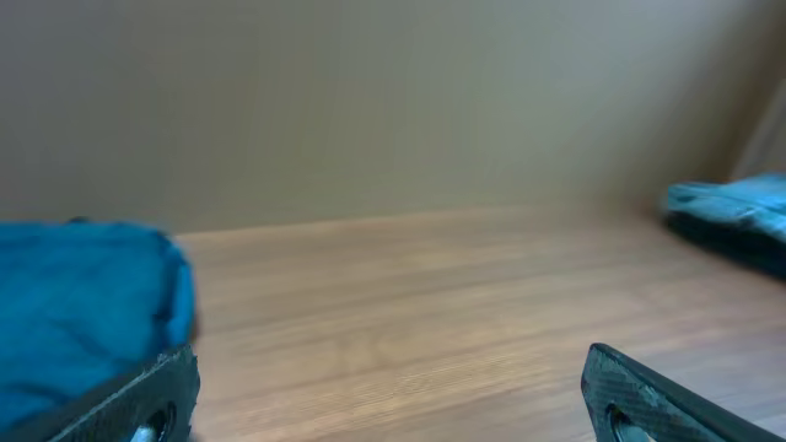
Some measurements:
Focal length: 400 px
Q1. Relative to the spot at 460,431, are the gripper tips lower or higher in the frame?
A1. higher

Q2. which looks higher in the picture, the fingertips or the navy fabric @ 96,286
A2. the navy fabric @ 96,286

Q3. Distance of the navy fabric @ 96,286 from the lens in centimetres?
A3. 37.1 cm

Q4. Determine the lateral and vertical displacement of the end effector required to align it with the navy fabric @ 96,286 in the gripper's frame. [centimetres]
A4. left 28.0 cm, then down 14.6 cm

